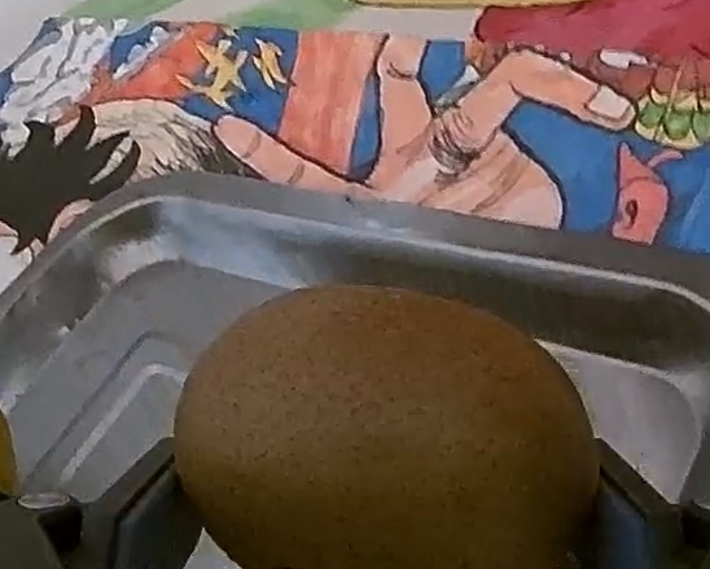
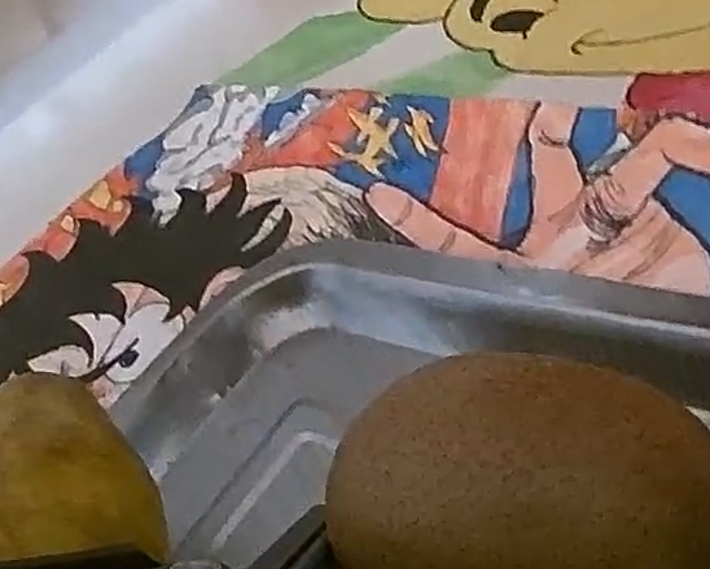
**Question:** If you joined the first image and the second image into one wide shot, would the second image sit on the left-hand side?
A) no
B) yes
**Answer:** B

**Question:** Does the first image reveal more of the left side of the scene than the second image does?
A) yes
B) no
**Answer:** B

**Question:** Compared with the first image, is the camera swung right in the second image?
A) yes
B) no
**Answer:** B

